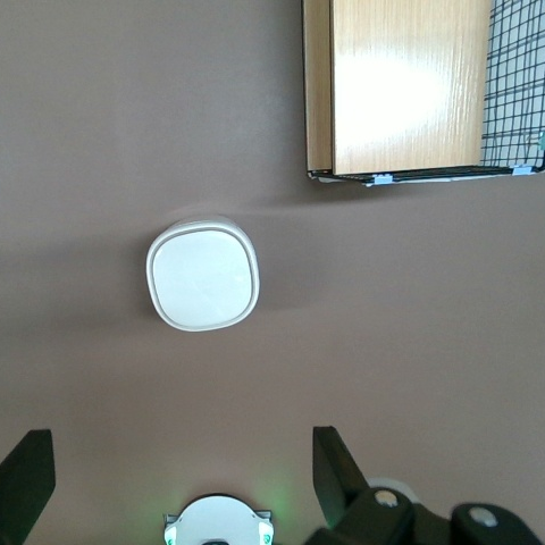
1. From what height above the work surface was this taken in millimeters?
648 mm
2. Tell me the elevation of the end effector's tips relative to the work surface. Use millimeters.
509 mm
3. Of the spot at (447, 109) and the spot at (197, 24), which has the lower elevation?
The spot at (197, 24)
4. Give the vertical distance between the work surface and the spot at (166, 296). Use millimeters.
139 mm
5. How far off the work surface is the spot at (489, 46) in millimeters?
157 mm
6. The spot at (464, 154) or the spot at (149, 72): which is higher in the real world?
The spot at (464, 154)
